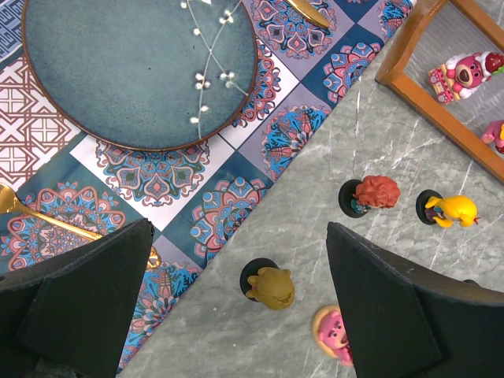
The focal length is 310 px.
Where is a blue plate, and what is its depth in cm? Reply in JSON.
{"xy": [127, 67], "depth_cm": 30.0}
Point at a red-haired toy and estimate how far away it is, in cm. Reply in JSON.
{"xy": [376, 192], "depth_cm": 32.4}
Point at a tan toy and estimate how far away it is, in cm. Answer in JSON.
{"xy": [264, 283], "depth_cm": 29.0}
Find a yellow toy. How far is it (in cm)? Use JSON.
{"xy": [435, 209], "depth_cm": 37.9}
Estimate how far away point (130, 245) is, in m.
0.122
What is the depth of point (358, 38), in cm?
38.5
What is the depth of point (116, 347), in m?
0.110
